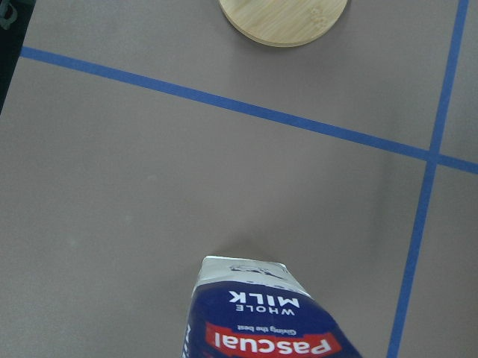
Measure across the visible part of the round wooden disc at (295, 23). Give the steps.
Physical span ≈ 9.7 cm
Edges: (231, 23), (334, 23)
Apparent span = 334 − 231 = 103 px
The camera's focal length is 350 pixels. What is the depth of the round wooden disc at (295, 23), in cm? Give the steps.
Depth = focal length × physical span ÷ apparent span = 350 × 9.7 ÷ 103 = 33.0 cm
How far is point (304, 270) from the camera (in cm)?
31.8
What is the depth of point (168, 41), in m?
0.33
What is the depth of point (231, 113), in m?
0.32
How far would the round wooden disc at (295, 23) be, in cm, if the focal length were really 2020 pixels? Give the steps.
Depth = focal length × physical span ÷ apparent span = 2020 × 9.7 ÷ 103 = 190.2 cm
